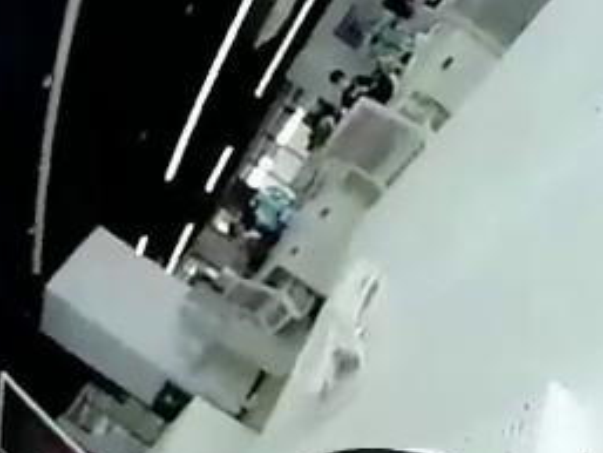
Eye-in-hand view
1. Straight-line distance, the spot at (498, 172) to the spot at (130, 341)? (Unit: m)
4.937m
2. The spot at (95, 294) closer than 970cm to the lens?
Yes
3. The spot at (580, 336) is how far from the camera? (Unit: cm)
23.3cm
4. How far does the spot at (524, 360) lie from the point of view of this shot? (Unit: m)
0.268m
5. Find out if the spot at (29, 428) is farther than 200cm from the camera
No
